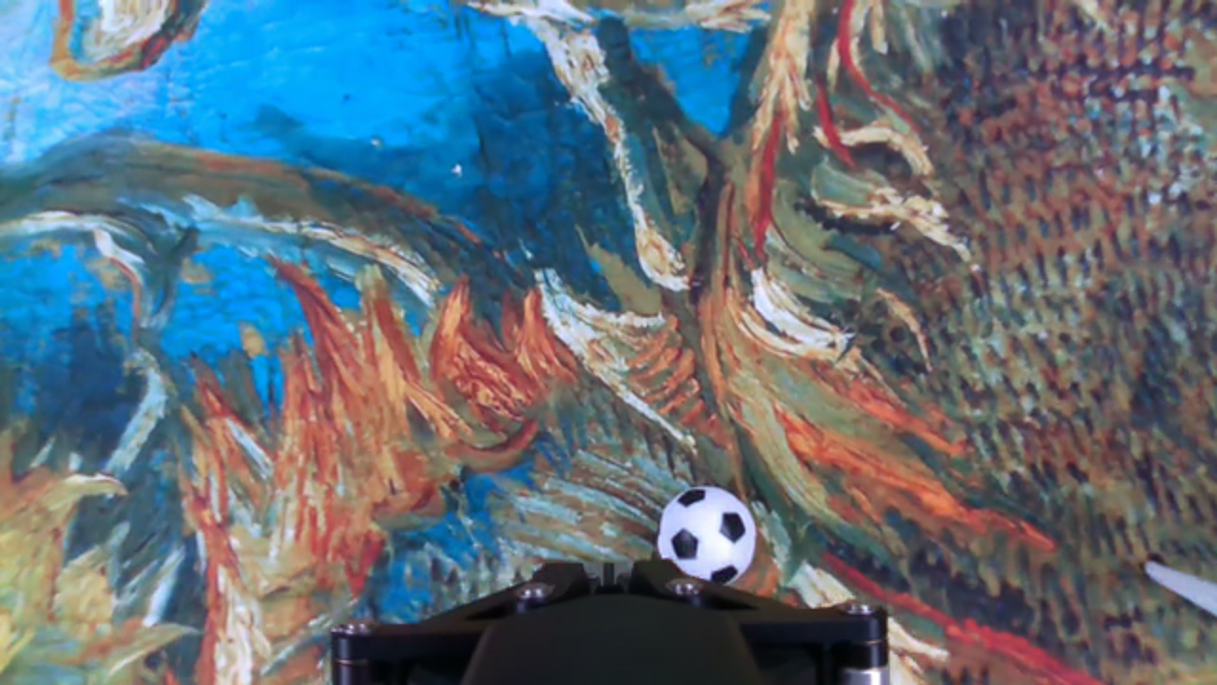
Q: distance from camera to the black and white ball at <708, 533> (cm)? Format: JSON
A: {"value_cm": 29.1}
